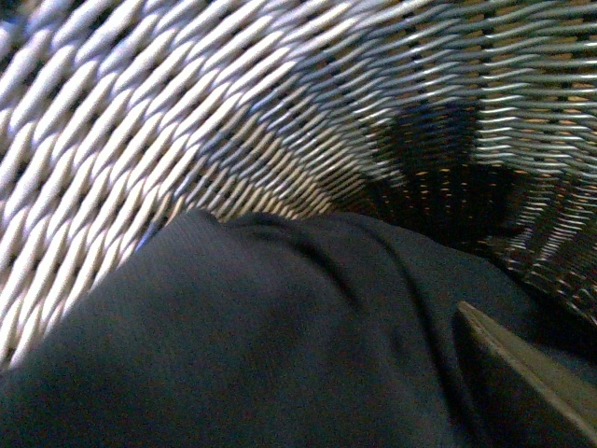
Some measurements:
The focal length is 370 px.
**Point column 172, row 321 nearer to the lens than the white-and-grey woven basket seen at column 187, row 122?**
yes

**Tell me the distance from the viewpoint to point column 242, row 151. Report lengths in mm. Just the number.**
215

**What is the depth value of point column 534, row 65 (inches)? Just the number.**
7.6

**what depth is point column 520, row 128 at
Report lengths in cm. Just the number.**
23.2

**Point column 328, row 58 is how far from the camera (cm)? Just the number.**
19.3

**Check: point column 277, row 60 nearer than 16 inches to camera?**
yes

